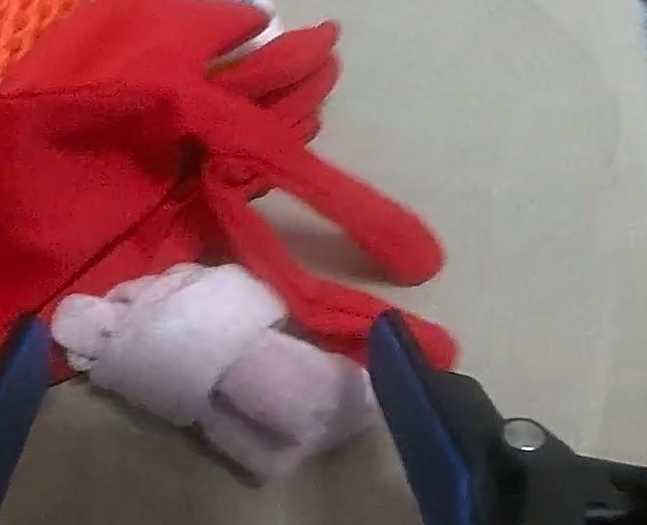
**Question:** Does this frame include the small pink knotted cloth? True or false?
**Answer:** true

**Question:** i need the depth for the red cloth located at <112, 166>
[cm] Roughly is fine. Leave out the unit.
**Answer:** 13

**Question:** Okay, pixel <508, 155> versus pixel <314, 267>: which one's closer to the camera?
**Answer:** pixel <314, 267>

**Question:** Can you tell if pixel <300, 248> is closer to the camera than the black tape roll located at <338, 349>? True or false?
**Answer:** no black tape roll in this image

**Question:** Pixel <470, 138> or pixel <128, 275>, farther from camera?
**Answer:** pixel <470, 138>

